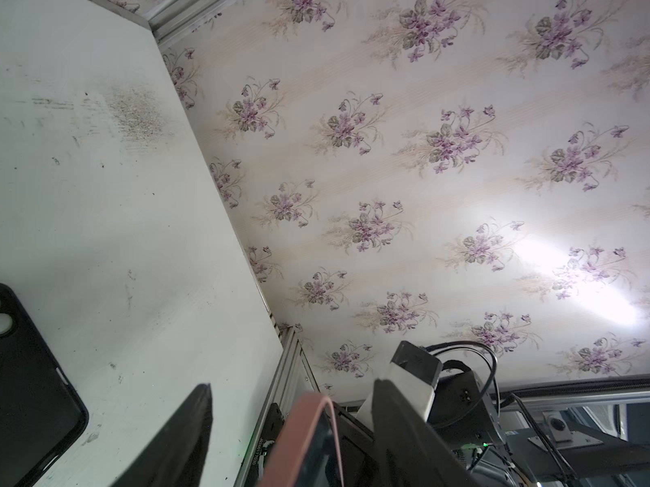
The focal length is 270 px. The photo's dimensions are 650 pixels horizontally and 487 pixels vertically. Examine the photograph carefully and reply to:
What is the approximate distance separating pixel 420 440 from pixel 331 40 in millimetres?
632

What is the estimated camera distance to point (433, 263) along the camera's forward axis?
2.242 feet

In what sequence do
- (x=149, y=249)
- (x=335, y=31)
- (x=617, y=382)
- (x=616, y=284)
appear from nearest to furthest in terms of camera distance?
1. (x=149, y=249)
2. (x=335, y=31)
3. (x=616, y=284)
4. (x=617, y=382)

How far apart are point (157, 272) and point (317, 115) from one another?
43.4 cm

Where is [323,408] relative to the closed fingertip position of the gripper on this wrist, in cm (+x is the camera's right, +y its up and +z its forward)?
(1.0, -1.1, 1.5)

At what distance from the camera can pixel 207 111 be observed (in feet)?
1.99

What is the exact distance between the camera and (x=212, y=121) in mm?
613

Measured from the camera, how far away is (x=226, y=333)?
0.49 meters

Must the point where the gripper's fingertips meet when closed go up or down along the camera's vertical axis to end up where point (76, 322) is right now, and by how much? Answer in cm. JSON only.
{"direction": "down", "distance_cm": 2.7}

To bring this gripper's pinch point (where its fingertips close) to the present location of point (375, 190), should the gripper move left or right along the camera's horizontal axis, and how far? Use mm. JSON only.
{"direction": "right", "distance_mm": 123}

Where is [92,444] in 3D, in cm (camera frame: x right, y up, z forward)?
(-22.9, -18.6, 24.8)

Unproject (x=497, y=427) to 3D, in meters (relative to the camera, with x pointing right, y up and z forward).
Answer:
(0.153, -0.154, 0.265)

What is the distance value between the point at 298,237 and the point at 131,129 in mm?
409

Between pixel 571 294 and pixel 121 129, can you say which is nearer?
pixel 121 129

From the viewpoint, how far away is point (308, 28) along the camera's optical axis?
0.54m

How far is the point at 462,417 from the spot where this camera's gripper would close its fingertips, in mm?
232

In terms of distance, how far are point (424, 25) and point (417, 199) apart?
1.008ft

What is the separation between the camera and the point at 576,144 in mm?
576

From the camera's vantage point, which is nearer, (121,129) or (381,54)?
(121,129)

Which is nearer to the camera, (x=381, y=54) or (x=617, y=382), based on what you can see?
(x=381, y=54)

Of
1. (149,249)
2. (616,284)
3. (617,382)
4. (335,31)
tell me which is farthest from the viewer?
(617,382)

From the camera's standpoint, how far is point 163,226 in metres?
0.40

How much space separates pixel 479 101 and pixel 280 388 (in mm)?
700

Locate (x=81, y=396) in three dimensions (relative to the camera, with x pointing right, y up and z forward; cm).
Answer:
(-24.2, -14.2, 24.7)

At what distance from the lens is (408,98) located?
56.9 centimetres

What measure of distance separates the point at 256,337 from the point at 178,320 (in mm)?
225

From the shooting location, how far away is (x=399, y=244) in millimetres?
675
